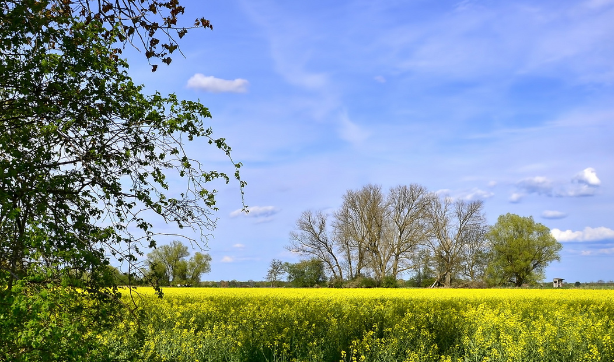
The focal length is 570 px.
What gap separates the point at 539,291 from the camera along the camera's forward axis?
2580 centimetres

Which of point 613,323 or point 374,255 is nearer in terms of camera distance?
point 613,323

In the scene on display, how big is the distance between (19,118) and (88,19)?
1661 millimetres

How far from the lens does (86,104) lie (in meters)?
4.86

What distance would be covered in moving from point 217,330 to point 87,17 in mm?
6678

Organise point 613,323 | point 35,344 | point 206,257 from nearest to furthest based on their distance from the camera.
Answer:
point 35,344, point 613,323, point 206,257

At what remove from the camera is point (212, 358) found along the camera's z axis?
9.86 meters

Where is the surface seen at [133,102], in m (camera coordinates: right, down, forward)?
(-1.48, -0.67, 4.84)

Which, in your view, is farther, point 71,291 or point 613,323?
point 613,323

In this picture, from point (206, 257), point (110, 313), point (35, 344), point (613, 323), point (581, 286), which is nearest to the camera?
point (35, 344)

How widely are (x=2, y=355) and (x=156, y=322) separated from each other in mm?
7939

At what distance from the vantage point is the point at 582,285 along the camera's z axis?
47.8 metres

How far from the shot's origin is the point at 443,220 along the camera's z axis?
174 ft

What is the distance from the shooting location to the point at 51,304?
13.0 ft

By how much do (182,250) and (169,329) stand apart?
44.0 metres

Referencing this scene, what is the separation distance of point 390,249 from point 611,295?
1154 inches

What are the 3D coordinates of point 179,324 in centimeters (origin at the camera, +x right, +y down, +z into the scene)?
(-258, 291, 1154)

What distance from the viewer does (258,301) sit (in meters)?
16.4

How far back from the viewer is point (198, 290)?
25.4m

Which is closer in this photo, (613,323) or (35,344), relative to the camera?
(35,344)

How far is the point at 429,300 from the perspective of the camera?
17747 mm

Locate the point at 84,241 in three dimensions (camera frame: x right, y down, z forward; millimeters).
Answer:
(-1840, 501, 4698)

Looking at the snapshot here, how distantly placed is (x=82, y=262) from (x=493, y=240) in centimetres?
5546
